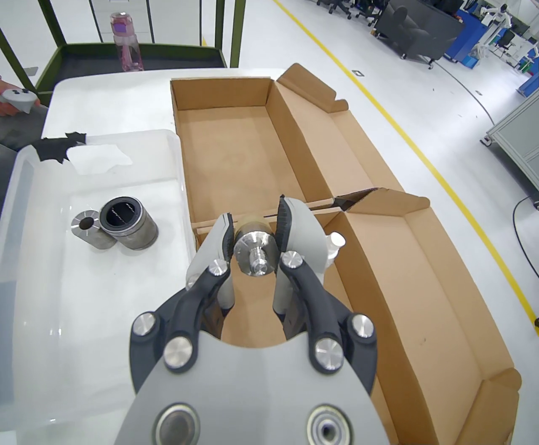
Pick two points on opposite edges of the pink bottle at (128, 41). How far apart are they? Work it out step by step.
True span ≈ 7.4 cm
Edge pixels: (115, 45), (137, 39)
Apparent span = √((137 − 115)² + (45 − 39)²) = 23 px
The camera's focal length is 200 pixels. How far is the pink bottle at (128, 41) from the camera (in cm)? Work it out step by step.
Depth = focal length × true span / apparent span = 200 × 7.4 / 23 = 64.3 cm
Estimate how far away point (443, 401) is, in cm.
21.4
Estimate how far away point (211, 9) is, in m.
2.282
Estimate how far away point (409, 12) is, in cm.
237.0
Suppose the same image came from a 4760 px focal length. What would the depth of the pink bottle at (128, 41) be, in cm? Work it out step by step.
Depth = focal length × true span / apparent span = 4760 × 7.4 / 23 = 1531.5 cm
